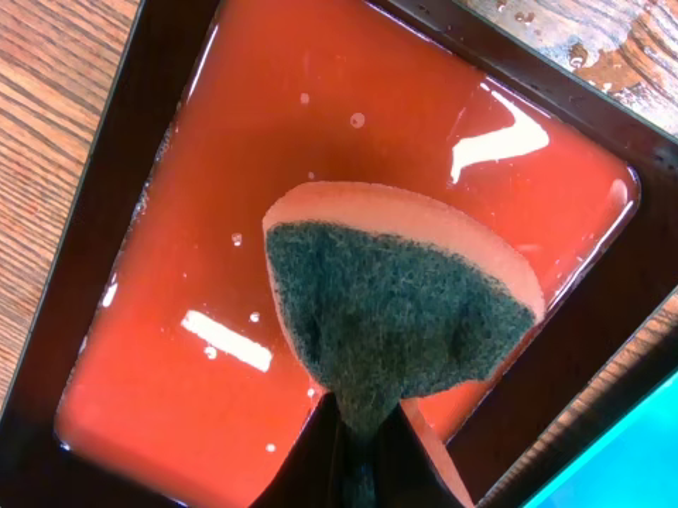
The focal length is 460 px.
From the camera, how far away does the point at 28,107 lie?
191 millimetres

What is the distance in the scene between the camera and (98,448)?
9.42 inches

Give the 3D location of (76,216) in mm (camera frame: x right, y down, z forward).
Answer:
(-90, -13, 161)

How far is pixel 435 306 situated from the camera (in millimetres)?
83

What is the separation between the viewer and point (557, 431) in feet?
0.702

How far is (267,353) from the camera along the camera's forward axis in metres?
0.212

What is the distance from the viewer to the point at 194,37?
16.2cm

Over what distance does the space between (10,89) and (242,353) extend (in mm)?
145

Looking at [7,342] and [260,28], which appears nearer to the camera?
[260,28]

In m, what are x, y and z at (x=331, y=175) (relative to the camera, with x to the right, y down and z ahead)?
(-0.003, -0.031, 0.182)

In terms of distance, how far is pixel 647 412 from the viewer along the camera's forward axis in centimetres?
20.2

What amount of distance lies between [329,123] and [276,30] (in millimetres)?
37

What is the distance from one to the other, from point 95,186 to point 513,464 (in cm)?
18.5

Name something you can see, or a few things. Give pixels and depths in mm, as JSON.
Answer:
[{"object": "sponge", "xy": [397, 318], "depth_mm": 82}, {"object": "red tray", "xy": [326, 141], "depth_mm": 177}]

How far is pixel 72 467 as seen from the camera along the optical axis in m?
0.236

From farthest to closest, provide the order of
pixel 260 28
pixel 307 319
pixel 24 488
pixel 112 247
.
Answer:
pixel 24 488 > pixel 112 247 > pixel 260 28 > pixel 307 319

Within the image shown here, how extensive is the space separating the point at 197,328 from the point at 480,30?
0.166 m

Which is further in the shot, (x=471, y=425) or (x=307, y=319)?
(x=471, y=425)
